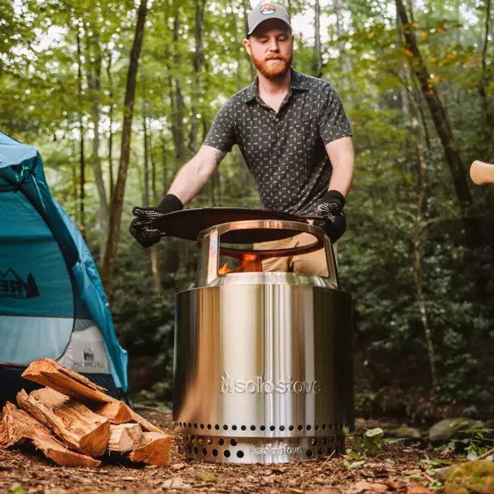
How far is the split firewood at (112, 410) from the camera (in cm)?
229.1
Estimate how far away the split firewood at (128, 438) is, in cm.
215.6
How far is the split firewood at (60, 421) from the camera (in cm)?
219.7
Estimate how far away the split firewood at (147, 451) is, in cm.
215.6
